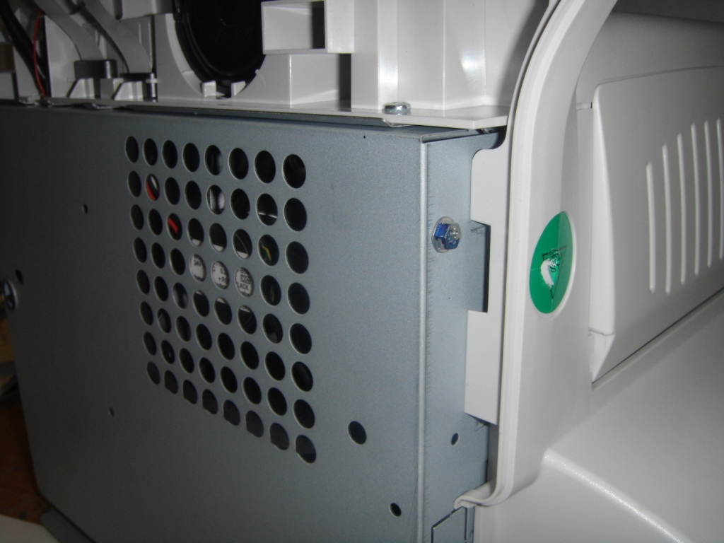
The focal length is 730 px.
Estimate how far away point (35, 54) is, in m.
0.287
